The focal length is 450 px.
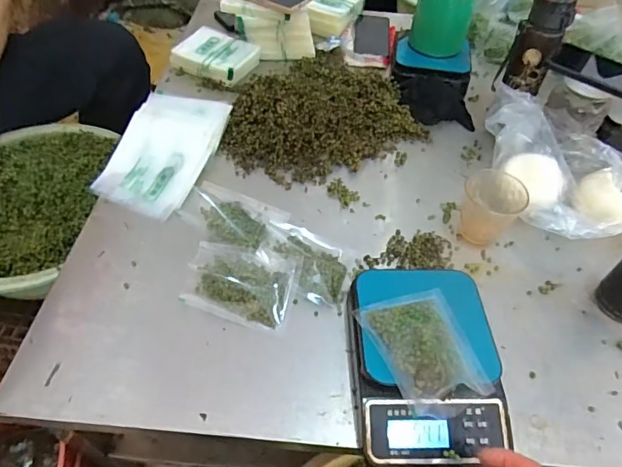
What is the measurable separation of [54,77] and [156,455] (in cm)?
75.7

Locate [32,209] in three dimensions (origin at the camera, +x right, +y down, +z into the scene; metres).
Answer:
(-0.439, -0.038, 0.714)

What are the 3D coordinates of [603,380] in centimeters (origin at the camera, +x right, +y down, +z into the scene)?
(34.2, 17.1, 53.0)

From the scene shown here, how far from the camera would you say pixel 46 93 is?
921mm

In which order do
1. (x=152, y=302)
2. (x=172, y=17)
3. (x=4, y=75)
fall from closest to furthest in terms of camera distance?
(x=152, y=302)
(x=4, y=75)
(x=172, y=17)

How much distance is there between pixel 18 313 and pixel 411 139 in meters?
0.750

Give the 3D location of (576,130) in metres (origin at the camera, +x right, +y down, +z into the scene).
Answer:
(0.390, -0.151, 0.667)

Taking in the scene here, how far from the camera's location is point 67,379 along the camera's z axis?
1.628 feet

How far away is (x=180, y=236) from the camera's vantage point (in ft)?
2.036

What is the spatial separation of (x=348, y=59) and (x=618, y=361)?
2.312 ft

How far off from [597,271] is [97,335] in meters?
0.658

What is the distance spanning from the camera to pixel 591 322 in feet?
1.886

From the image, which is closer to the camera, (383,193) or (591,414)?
(591,414)

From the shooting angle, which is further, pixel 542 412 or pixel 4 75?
pixel 4 75

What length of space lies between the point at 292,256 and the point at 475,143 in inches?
16.48

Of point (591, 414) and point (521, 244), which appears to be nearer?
point (591, 414)

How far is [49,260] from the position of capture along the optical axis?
27.34 inches

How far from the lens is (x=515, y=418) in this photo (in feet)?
1.626

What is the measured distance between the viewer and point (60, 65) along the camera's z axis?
92.8cm

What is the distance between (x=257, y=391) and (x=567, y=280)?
17.17 inches

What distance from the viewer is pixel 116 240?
0.621 meters

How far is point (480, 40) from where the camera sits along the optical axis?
3.213ft

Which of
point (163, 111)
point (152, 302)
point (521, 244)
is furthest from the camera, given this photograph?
point (163, 111)
